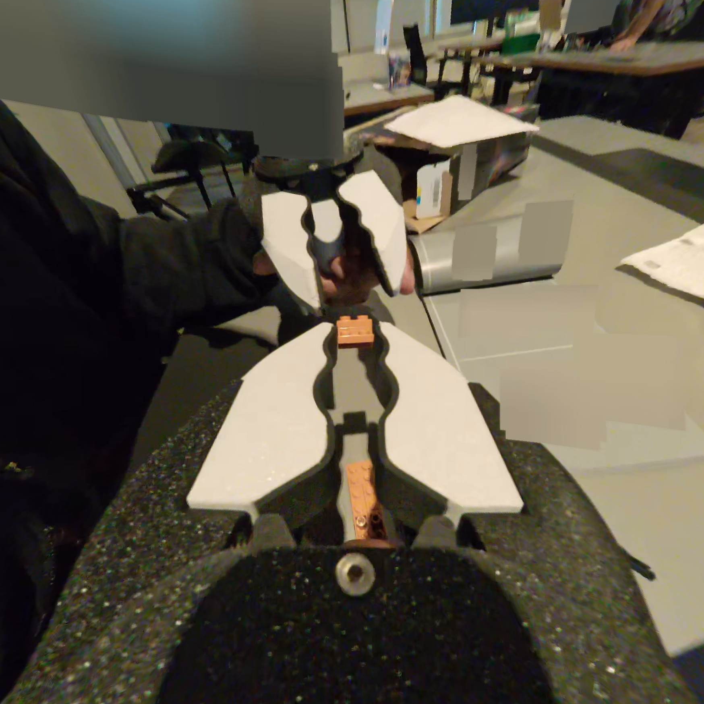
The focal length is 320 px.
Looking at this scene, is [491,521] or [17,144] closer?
[491,521]

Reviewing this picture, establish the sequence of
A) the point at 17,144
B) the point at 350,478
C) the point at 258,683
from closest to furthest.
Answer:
1. the point at 258,683
2. the point at 350,478
3. the point at 17,144

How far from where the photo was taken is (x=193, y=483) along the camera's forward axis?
0.218 feet

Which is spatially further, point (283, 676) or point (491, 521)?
point (491, 521)

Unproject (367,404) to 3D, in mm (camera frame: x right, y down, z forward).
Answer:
(12, 38, 237)

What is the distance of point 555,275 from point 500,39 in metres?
4.629

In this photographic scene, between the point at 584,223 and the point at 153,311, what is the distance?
19.04 inches

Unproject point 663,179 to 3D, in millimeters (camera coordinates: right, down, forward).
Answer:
(429, -238, 441)

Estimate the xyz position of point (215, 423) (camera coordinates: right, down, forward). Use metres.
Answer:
(-0.034, 0.018, 0.080)

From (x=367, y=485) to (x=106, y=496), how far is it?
16.8 centimetres

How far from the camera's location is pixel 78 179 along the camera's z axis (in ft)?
7.516

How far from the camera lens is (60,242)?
0.817ft

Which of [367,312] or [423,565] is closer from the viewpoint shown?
[423,565]

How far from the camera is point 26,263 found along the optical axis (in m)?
0.211

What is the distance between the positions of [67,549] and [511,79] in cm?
400.5

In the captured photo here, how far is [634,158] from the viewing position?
508mm

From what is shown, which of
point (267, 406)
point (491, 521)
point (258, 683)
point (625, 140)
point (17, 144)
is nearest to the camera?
point (258, 683)

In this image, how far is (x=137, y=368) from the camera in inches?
11.10

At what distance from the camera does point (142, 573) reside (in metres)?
0.053

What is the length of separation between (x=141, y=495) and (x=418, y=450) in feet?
0.191

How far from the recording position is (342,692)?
39 mm

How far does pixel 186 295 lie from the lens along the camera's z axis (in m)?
0.308

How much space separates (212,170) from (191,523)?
446.0cm
